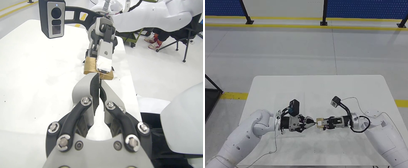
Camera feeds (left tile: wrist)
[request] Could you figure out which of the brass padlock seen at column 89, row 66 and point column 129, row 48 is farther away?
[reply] point column 129, row 48
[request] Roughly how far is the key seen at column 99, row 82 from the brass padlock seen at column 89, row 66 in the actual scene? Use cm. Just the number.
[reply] 3.1
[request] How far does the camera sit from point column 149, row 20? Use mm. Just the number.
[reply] 304
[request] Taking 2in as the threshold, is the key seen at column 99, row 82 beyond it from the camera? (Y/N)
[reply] Y
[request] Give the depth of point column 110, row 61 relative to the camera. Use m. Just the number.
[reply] 0.134
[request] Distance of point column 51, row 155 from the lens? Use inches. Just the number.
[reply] 2.1
